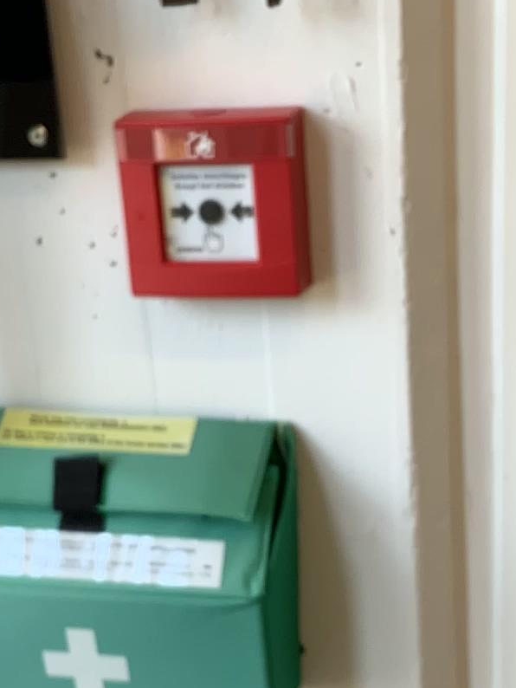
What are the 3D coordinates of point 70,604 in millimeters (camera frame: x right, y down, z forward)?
(-146, 202, 1088)

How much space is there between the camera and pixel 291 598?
1.16 metres

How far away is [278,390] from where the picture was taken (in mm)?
1101

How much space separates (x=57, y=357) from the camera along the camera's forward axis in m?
1.14

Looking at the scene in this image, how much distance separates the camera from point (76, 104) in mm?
1065

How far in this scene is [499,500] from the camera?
1125 mm

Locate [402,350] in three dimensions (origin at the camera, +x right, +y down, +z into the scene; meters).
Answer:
(0.11, 0.01, 1.06)

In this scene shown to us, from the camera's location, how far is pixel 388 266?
1042 millimetres

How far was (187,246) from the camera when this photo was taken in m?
1.05

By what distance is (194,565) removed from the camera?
1.06 m

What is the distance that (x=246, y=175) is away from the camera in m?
1.01
